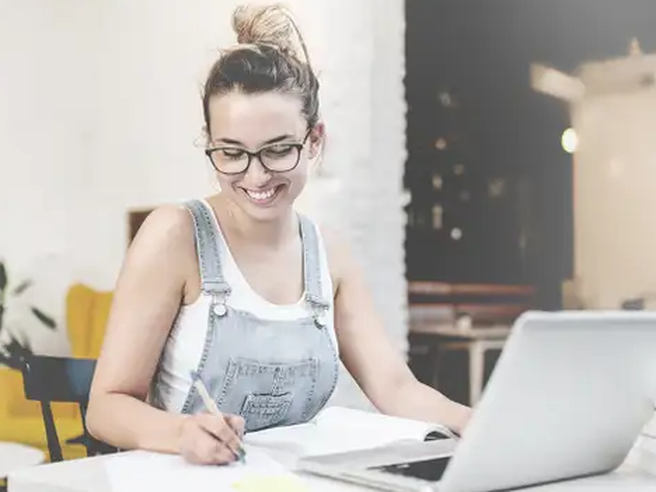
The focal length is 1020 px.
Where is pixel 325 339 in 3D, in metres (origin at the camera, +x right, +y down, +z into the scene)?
(0.00, 0.15, 1.59)

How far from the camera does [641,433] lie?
1096 millimetres

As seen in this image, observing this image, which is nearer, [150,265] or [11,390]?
[150,265]

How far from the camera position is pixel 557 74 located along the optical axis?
256 cm

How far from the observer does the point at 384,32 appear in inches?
117

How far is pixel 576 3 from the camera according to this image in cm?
256

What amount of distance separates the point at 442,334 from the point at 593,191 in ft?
2.09

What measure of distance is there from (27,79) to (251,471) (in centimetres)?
248

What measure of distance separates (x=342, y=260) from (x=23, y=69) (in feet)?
6.14

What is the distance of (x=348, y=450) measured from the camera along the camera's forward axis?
1152 millimetres

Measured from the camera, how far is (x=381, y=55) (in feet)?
9.76

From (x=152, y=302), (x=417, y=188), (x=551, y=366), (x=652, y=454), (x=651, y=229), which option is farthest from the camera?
(x=417, y=188)

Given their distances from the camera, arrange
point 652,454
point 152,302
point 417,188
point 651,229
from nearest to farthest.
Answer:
point 652,454 < point 152,302 < point 651,229 < point 417,188

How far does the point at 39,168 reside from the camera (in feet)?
10.6

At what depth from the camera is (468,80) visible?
2.79 meters

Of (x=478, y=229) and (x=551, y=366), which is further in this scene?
(x=478, y=229)

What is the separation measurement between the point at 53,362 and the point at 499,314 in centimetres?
130

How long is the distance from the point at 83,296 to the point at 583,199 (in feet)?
5.55

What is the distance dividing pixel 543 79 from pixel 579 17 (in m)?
0.17

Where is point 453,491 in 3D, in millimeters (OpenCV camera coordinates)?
(110, 216, 893)

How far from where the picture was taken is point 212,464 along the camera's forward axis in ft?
3.49

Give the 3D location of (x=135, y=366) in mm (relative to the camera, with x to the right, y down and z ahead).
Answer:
(-267, 167, 1404)
